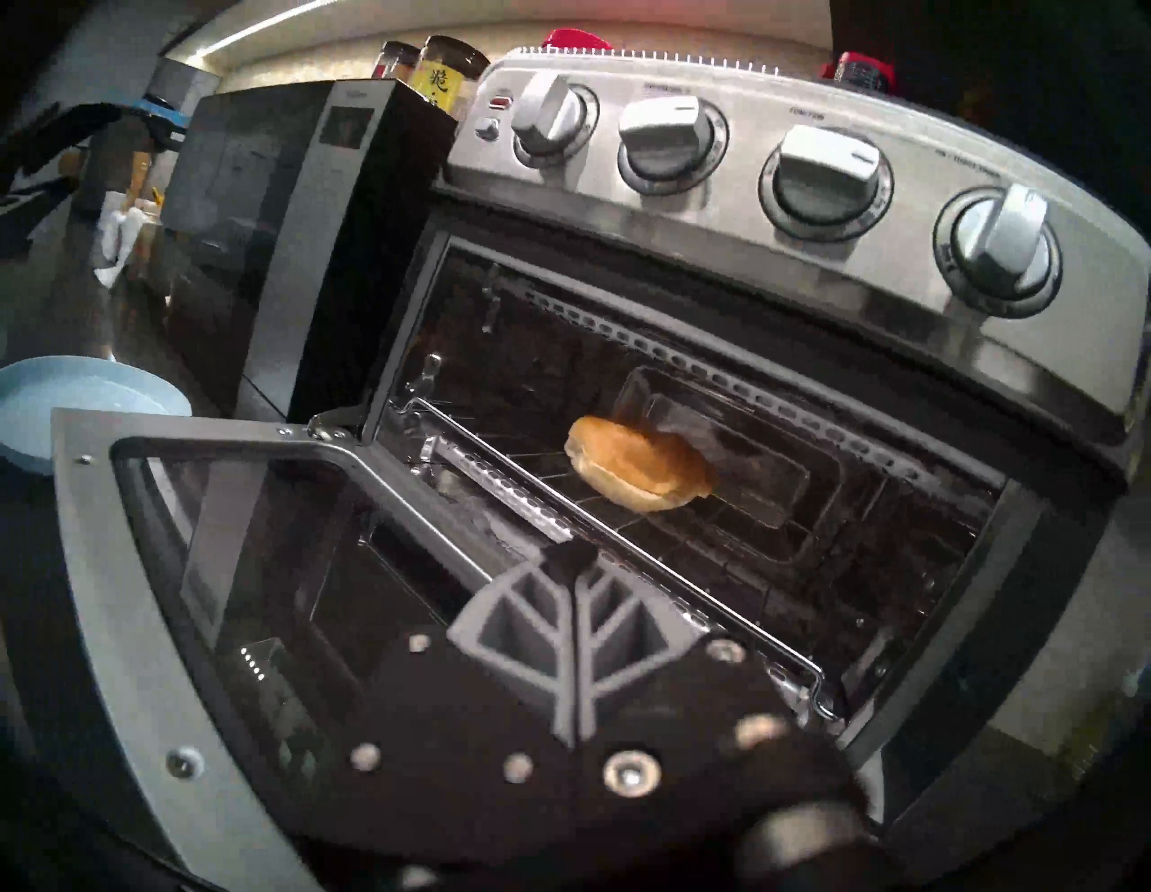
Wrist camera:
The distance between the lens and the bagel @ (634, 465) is 252 mm.
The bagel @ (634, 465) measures 47 mm across.
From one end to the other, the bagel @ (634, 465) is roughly 95 mm.
